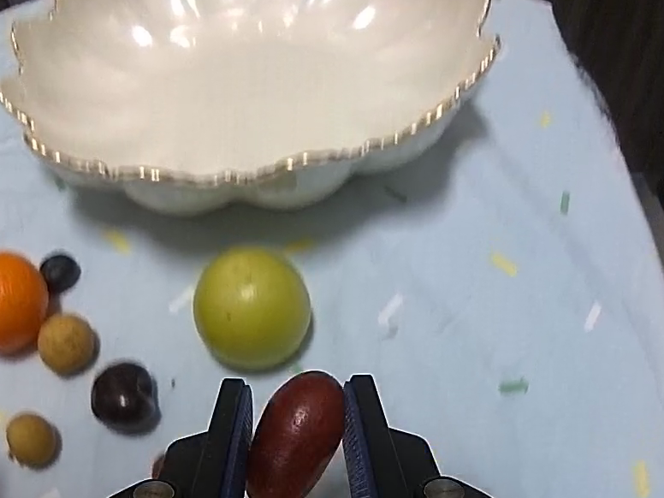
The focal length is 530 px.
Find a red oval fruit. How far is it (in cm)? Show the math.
Position in the image: (299, 432)
Edge pixels: (259, 420), (330, 459)
Size in the image = sqrt((330 - 259)**2 + (459 - 420)**2) = 81 px
True size ~ 1.8 cm
Distance from the camera = focal length * true size / size in the image = 530 * 1.8 / 81 = 11.8 cm
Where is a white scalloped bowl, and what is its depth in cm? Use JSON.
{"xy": [270, 61], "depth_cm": 33.5}
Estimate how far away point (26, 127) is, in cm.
23.4
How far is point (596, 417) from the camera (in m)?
0.190
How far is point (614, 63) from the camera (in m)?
0.605
